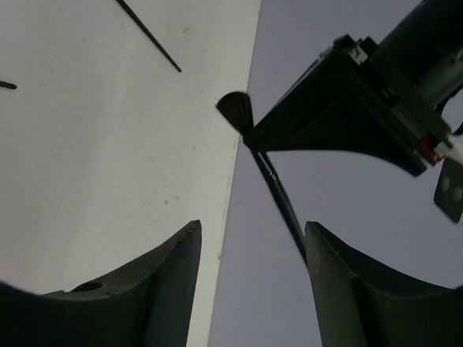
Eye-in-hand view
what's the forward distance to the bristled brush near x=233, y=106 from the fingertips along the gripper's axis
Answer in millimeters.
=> About 99 millimeters
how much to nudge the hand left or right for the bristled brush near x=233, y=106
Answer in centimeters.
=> Left 1.3 centimeters
